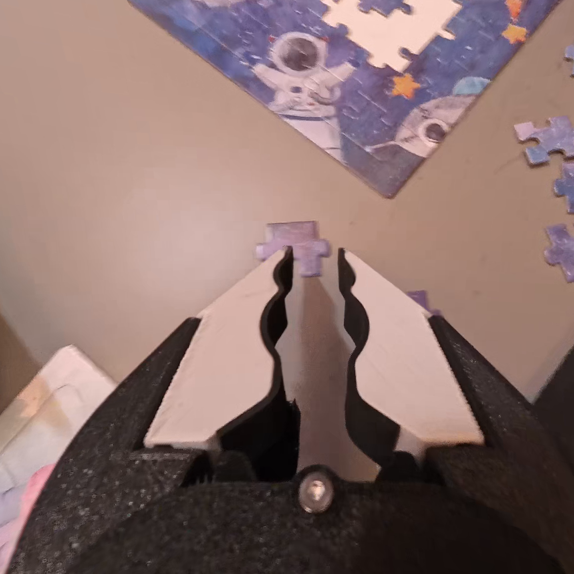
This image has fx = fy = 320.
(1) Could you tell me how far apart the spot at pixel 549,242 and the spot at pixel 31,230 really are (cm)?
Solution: 28.6
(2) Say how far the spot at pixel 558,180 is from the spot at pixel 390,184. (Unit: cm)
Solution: 9.4
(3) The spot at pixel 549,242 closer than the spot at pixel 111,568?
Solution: no
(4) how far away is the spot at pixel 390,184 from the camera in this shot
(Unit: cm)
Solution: 17.6
